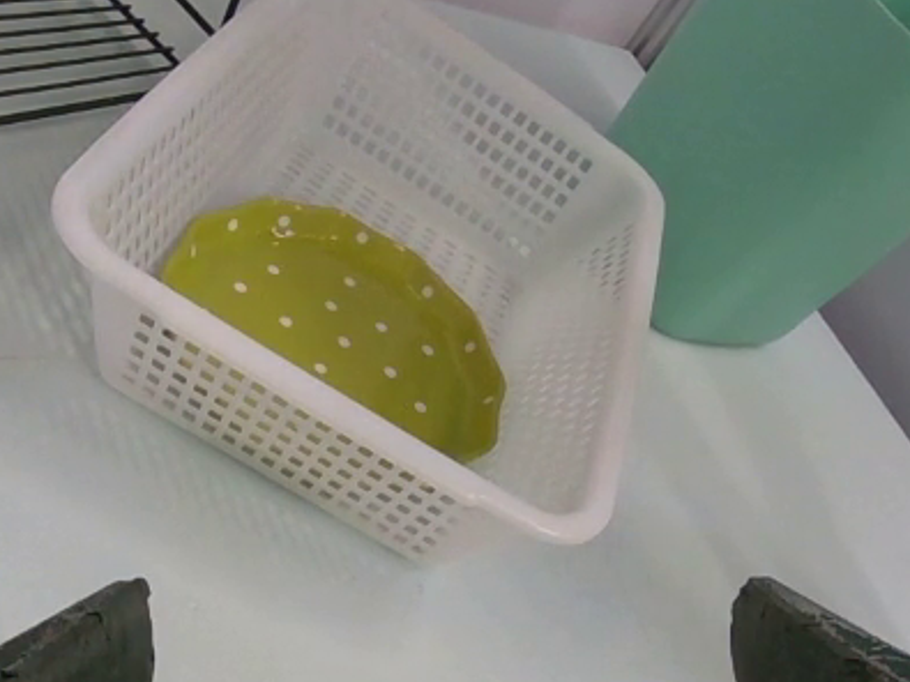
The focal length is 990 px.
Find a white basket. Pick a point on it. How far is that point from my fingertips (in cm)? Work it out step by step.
Where the fingertips would meet: pixel (440, 605), depth ≈ 14.9 cm
White basket: pixel (339, 107), depth ≈ 64.5 cm
Ahead = object depth - fingertip depth = 64.5 - 14.9 = 49.6 cm
Right of the fingertips ≈ -7.1 cm
Down from the fingertips ≈ -26.1 cm
Distance = √(ahead² + right² + down²) = √(49.6² + (-7.1)² + (-26.1)²) = 56.5 cm
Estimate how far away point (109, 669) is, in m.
0.131
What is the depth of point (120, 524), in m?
0.431
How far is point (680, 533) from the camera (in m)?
0.630
